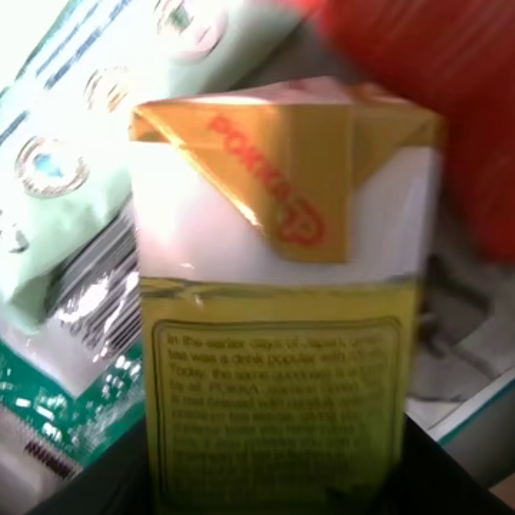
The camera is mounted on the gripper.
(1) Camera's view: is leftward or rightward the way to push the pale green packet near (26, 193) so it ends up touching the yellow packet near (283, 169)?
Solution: rightward
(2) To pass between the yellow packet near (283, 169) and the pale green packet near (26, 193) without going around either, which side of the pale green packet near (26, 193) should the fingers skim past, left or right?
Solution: right
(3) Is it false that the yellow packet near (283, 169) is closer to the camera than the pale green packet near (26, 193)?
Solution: no
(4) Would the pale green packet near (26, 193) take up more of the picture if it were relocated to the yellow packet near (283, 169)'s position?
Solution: yes
